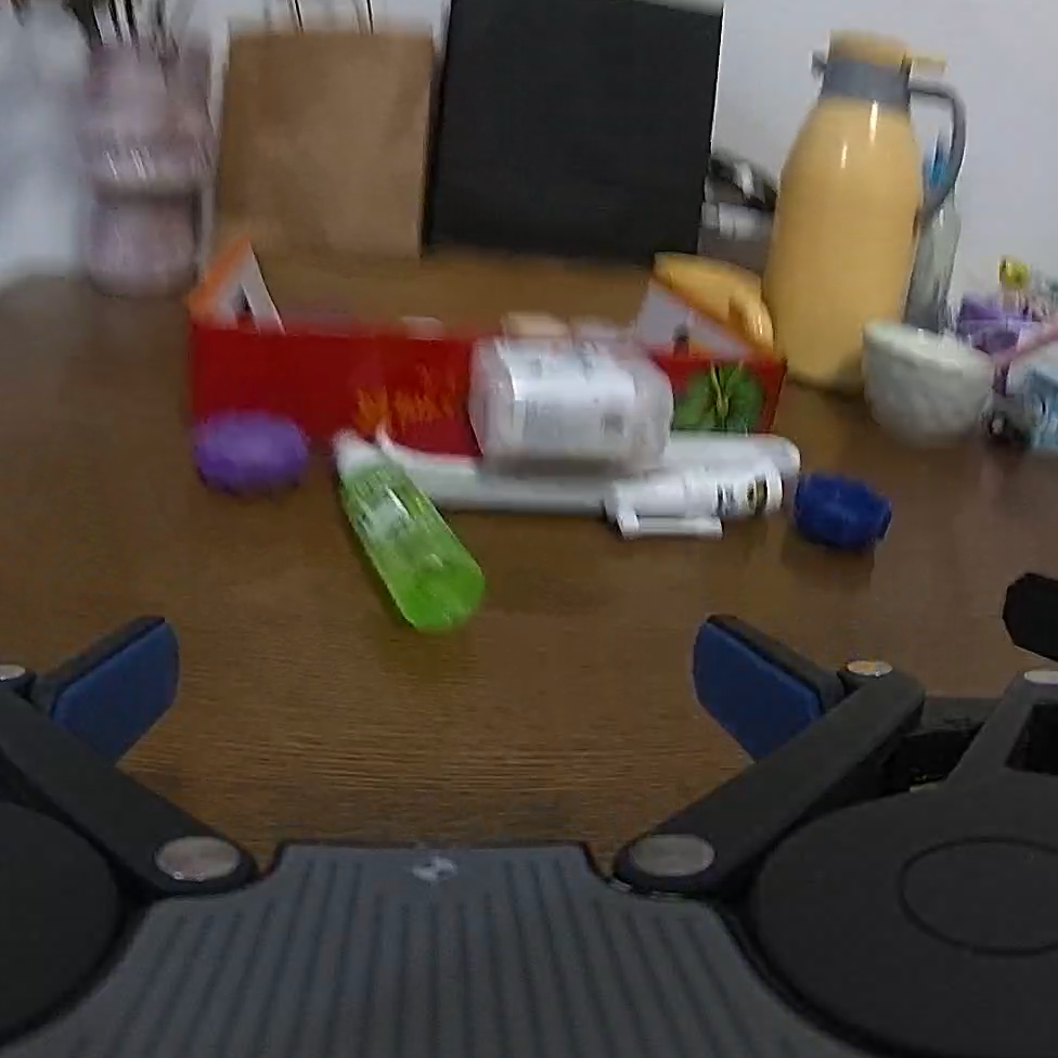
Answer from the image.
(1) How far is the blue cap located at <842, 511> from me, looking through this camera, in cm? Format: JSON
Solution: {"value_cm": 36.6}
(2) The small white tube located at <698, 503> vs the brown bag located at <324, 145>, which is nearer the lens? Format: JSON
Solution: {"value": "small white tube"}
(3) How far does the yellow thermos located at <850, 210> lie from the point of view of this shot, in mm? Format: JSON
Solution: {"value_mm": 597}
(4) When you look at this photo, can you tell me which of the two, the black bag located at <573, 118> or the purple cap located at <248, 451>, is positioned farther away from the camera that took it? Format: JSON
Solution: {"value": "black bag"}
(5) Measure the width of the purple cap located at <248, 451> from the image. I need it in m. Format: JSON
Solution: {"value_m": 0.055}
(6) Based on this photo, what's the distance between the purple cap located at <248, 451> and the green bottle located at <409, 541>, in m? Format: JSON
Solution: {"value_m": 0.108}
